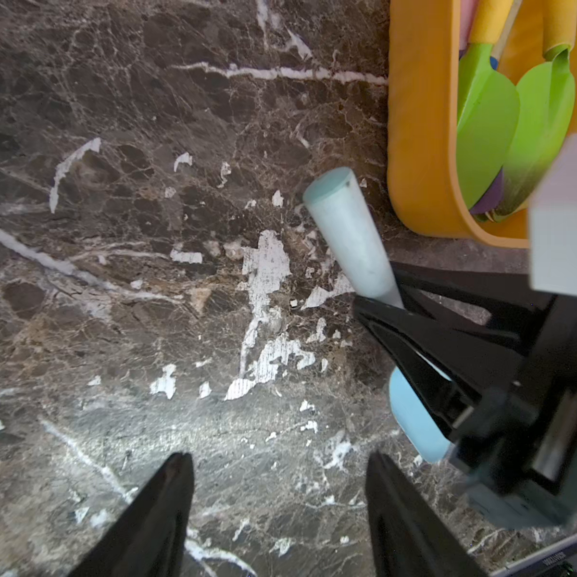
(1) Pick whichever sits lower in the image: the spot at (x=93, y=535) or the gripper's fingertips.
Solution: The spot at (x=93, y=535).
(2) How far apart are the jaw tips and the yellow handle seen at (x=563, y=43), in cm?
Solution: 31.3 centimeters.
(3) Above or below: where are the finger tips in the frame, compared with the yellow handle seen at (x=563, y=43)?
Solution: Below.
